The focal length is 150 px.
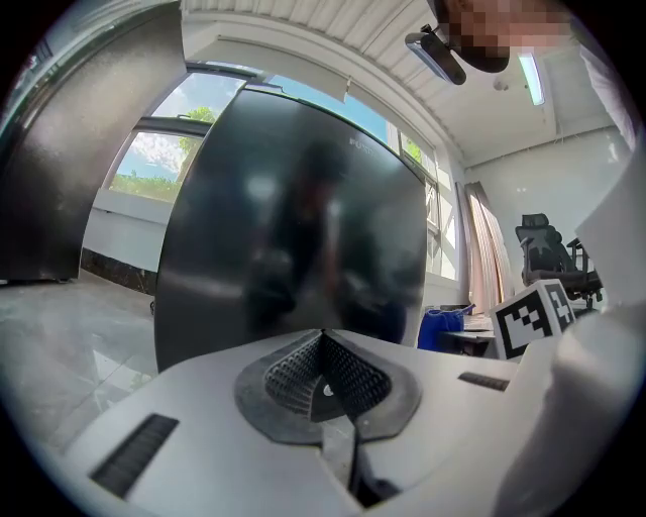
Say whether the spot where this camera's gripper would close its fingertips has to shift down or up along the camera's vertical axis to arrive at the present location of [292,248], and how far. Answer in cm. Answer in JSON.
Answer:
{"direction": "up", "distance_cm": 6.1}

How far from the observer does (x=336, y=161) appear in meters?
0.191

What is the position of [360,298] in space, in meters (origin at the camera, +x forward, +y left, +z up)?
(0.203, -0.054, -0.059)

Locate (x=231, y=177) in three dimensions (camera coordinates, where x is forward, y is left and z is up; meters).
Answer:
(0.140, 0.097, 0.085)

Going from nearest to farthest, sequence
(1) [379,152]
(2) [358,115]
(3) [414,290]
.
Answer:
(1) [379,152] → (3) [414,290] → (2) [358,115]

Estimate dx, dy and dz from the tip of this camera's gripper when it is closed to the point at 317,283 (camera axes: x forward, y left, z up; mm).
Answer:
(67, 13, 21)

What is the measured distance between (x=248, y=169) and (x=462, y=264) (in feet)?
7.903

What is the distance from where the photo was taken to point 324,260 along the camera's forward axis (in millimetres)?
182

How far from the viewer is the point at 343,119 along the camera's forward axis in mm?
198

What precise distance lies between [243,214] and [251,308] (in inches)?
3.88

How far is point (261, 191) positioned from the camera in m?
0.153

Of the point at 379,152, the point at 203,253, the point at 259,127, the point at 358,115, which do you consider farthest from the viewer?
the point at 358,115

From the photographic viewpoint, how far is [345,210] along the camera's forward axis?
7.71 inches

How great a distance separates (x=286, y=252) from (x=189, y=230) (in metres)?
0.104

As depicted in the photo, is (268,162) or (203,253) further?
(268,162)

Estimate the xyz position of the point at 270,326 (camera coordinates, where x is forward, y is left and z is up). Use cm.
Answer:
(15.3, 5.6, -7.8)

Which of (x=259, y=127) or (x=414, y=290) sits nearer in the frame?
(x=259, y=127)

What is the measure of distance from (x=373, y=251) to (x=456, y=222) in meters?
2.298

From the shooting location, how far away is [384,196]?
0.749 ft

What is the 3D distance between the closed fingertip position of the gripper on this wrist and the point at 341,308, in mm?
84

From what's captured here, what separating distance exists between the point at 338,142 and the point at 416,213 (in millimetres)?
200

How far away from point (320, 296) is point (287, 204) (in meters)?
0.114

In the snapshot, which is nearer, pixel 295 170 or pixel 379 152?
pixel 295 170

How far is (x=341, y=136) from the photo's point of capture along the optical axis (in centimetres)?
19.5

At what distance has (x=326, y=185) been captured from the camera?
18.5cm

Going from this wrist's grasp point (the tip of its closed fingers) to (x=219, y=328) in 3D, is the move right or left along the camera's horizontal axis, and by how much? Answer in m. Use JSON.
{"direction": "left", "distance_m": 0.114}

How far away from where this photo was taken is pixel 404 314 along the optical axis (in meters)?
0.246
